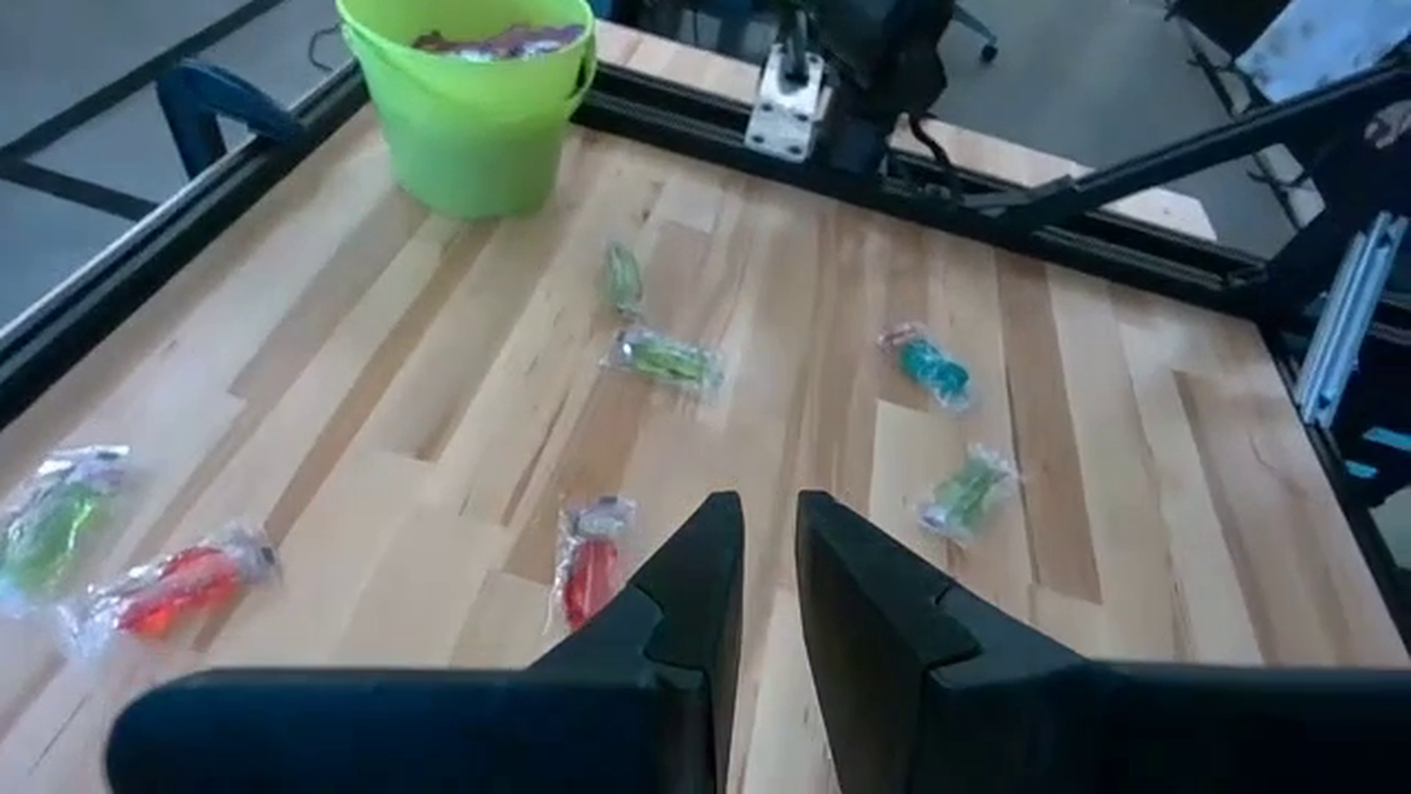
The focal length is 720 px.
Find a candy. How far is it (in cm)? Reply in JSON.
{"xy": [929, 365], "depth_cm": 45.7}
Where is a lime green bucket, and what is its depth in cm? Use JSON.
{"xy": [472, 117], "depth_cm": 40.6}
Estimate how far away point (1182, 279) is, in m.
0.566
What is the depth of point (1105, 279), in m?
0.574
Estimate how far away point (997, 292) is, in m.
0.536
